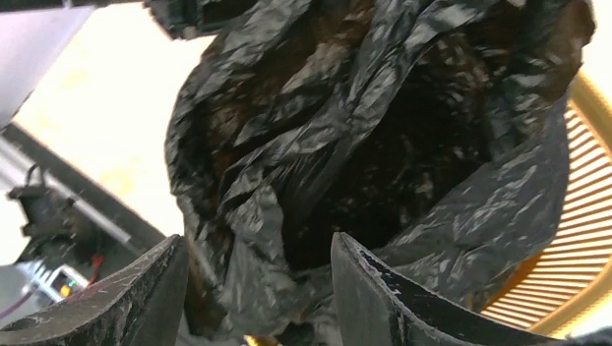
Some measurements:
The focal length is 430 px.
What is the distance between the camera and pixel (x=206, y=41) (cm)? 64.6 centimetres
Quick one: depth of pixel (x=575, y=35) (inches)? 6.3 inches
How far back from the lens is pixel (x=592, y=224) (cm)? 26.6 centimetres
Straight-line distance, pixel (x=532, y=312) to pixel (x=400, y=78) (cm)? 18.9 centimetres
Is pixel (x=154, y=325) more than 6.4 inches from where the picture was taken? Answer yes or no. no
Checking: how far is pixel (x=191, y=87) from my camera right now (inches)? 11.1 inches
